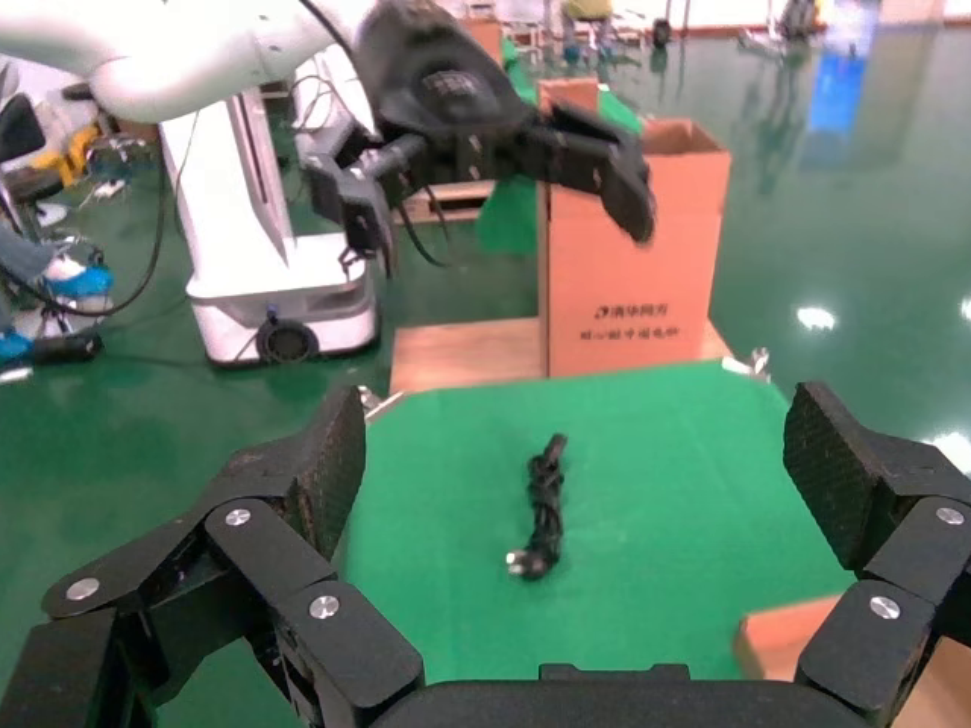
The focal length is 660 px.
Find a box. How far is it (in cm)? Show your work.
Position in the image: (624, 288)
Endpoints: (542, 248), (717, 246)
Size in the image = √((717 − 542)² + (248 − 246)²) = 175 px
Real size ≈ 42.1 cm
Depth = focal length × real size / size in the image = 660 × 42.1 / 175 = 158.8 cm
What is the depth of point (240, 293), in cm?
215.5
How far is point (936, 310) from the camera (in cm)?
236.2
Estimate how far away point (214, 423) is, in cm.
213.7
